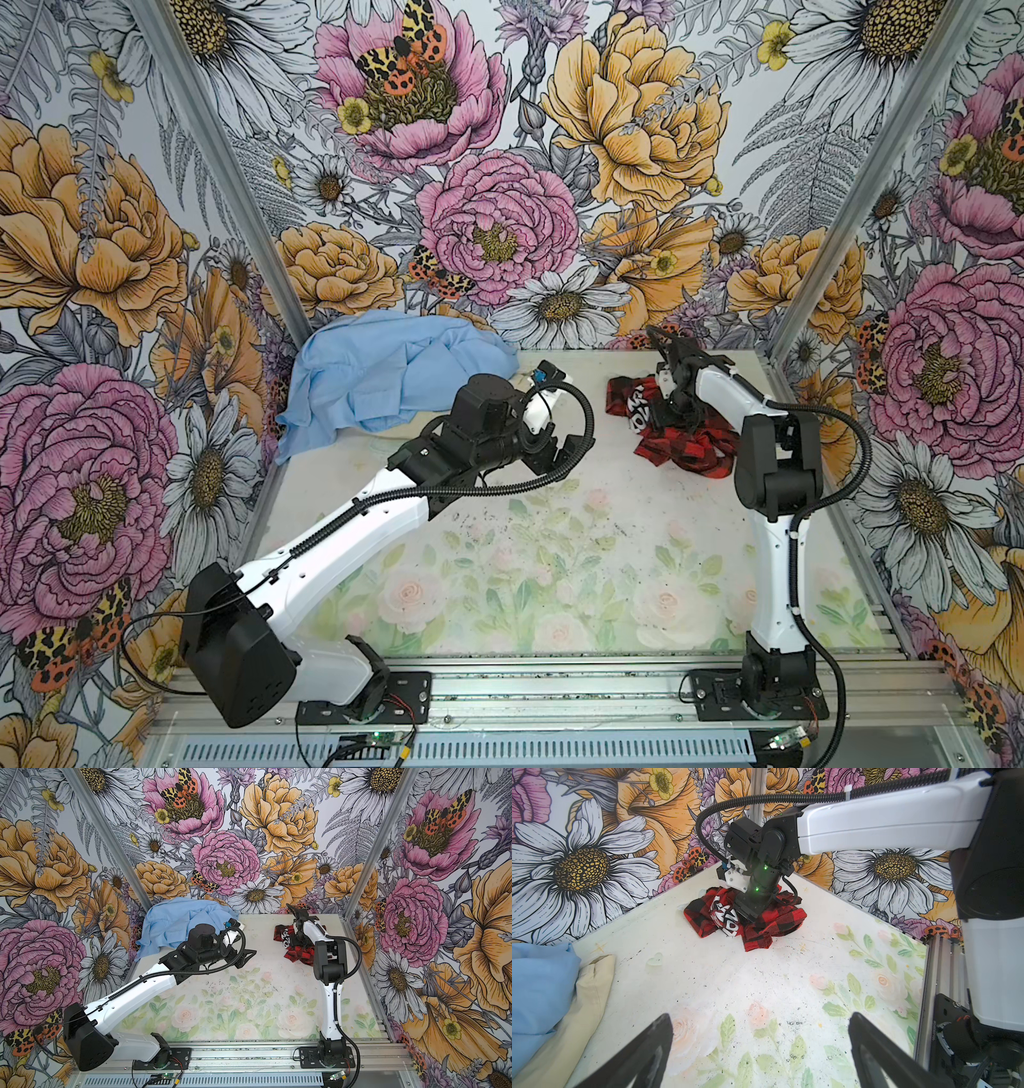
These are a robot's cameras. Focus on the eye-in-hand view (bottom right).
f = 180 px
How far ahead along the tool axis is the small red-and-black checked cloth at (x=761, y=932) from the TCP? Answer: 32.2cm
